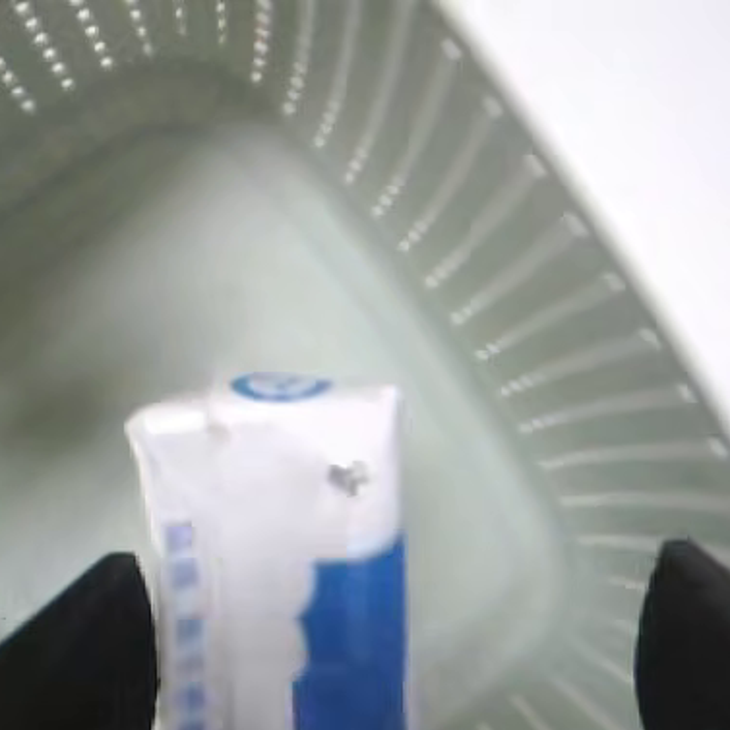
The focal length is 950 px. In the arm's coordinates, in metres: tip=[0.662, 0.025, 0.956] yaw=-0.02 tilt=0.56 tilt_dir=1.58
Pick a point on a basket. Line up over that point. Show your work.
Basket: at (603, 446)
Spot straight below the gripper: (402, 585)
Offset right in the image: about 0.058 m
Offset up in the image: about 0.040 m
Image right, in the arm's axes = (cos(yaw), sin(yaw)) = (cos(-0.02), sin(-0.02)) = (1.000, -0.020)
Image up, in the arm's axes = (-sin(yaw), cos(yaw)) = (0.020, 1.000)
Move = offset right * image right + offset up * image up = 0.058 * (1.000, -0.020) + 0.040 * (0.020, 1.000) = (0.059, 0.039) m
New position = tip + move = (0.662, 0.025) + (0.059, 0.039) = (0.721, 0.064) m
Distance to move = sqrt(0.059^2 + 0.039^2) = 0.071 m
Lined up to begin with (within 0.02 m)? 0.071 >= 0.02, so no
